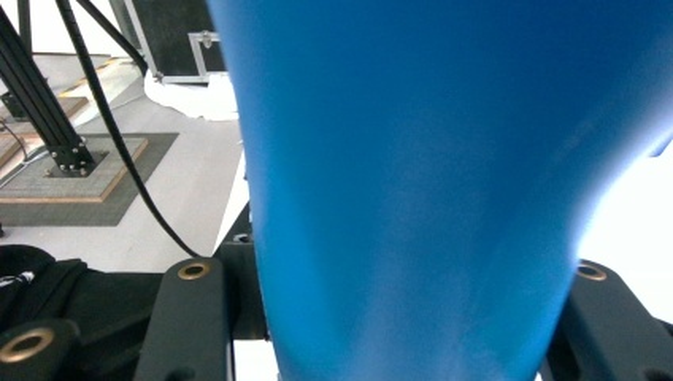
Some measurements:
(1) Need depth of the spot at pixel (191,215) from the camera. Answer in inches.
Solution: 48.7
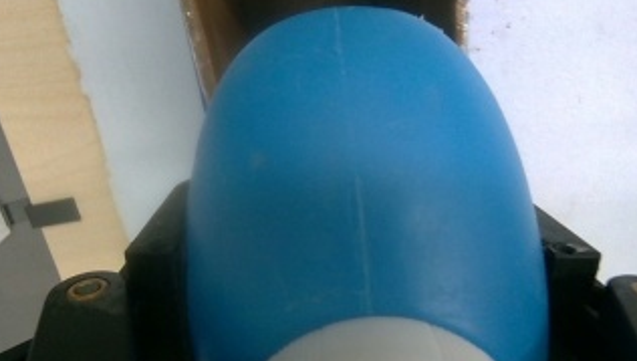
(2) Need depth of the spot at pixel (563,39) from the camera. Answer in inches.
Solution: 12.7
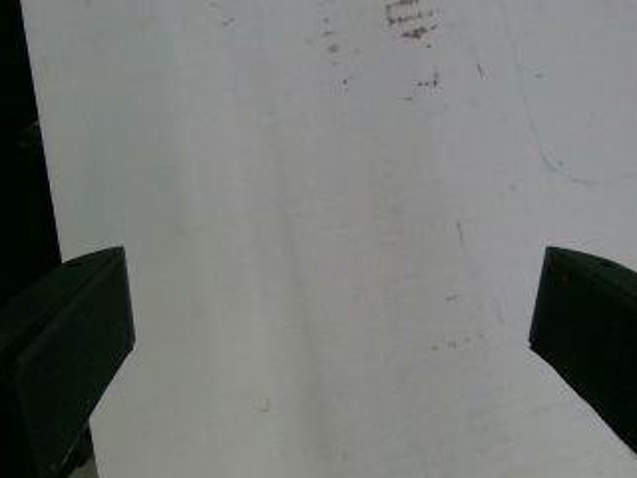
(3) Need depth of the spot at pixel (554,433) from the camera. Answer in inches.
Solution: 10.5
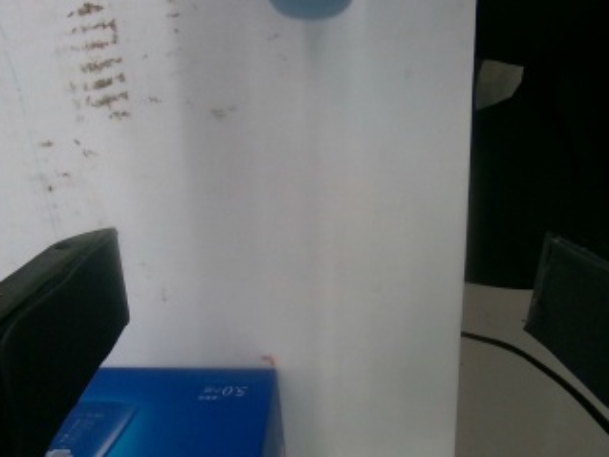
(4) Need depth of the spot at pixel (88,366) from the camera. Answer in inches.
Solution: 3.0
